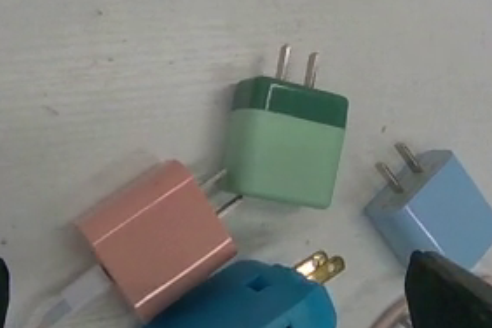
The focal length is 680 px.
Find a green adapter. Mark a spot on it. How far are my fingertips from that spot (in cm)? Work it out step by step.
Where the fingertips would meet: at (209, 264), depth: about 14.8 cm
Green adapter: at (283, 147), depth: about 25.1 cm
Forward = object depth - fingertip depth = 25.1 - 14.8 = 10.3 cm
Right of the fingertips: about 2.2 cm
Down from the fingertips: about -2.6 cm
Distance = sqrt(forward^2 + right^2 + down^2) = sqrt(10.3^2 + 2.2^2 + (-2.6)^2) = 10.8 cm
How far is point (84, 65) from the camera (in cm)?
25.1
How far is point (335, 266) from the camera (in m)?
0.260
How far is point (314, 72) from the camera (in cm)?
28.4
